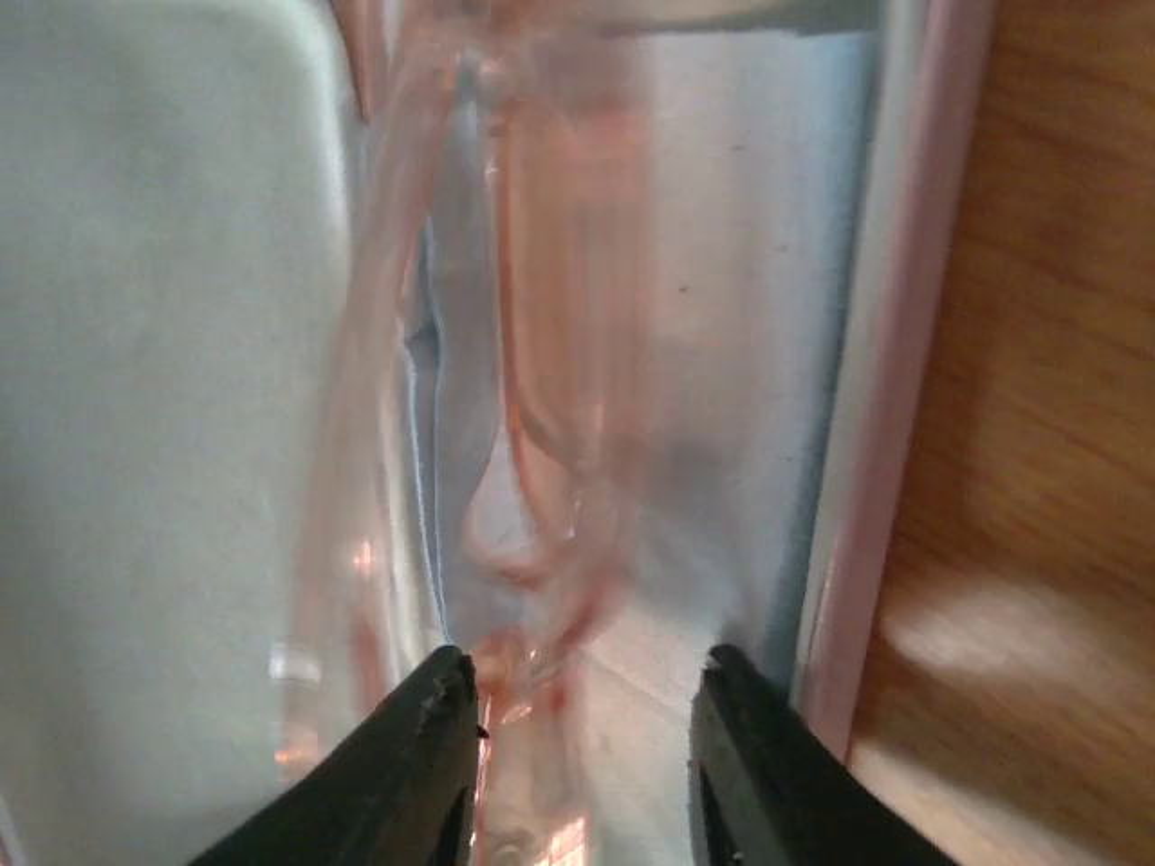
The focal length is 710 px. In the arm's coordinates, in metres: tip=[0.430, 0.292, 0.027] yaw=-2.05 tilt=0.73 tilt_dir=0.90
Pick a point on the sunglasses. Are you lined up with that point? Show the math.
Sunglasses: at (542, 363)
Going straight down, the gripper lands at: (656, 618)
Error right in the image ≈ -0.021 m
Error up in the image ≈ 0.036 m
Image right, in the arm's axes = (cos(yaw), sin(yaw)) = (cos(-2.05), sin(-2.05)) = (-0.461, -0.887)
Image up, in the arm's axes = (-sin(yaw), cos(yaw)) = (0.887, -0.461)
Move = error right × image right + error up × image up = -0.021 × (-0.461, -0.887) + 0.036 × (0.887, -0.461) = (0.042, 0.002) m
Target = tip + move = (0.430, 0.292) + (0.042, 0.002) = (0.472, 0.294) m
Length of the move = √(0.042² + 0.002²) = 0.042 m
Lined up (within 0.02 m)? 0.042 ≥ 0.02, so no
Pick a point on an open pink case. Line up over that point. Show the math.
Open pink case: at (845, 451)
Going straight down, the gripper lands at: (656, 618)
Error right in the image ≈ 0.025 m
Error up in the image ≈ 0.033 m
Image right, in the arm's axes = (cos(yaw), sin(yaw)) = (cos(-2.05), sin(-2.05)) = (-0.461, -0.887)
Image up, in the arm's axes = (-sin(yaw), cos(yaw)) = (0.887, -0.461)
Move = error right × image right + error up × image up = 0.025 × (-0.461, -0.887) + 0.033 × (0.887, -0.461) = (0.018, -0.037) m
Target = tip + move = (0.430, 0.292) + (0.018, -0.037) = (0.448, 0.255) m
Length of the move = √(0.018² + (-0.037)²) = 0.041 m
Already lined up (within 0.02 m)? 0.041 ≥ 0.02, so no
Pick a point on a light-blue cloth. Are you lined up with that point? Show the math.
Light-blue cloth: at (740, 253)
Going straight down, the gripper lands at: (656, 618)
Error right in the image ≈ 0.010 m
Error up in the image ≈ 0.055 m
Image right, in the arm's axes = (cos(yaw), sin(yaw)) = (cos(-2.05), sin(-2.05)) = (-0.461, -0.887)
Image up, in the arm's axes = (-sin(yaw), cos(yaw)) = (0.887, -0.461)
Move = error right × image right + error up × image up = 0.010 × (-0.461, -0.887) + 0.055 × (0.887, -0.461) = (0.044, -0.034) m
Target = tip + move = (0.430, 0.292) + (0.044, -0.034) = (0.474, 0.258) m
Length of the move = √(0.044² + (-0.034)²) = 0.056 m
Lined up (within 0.02 m)? 0.056 ≥ 0.02, so no
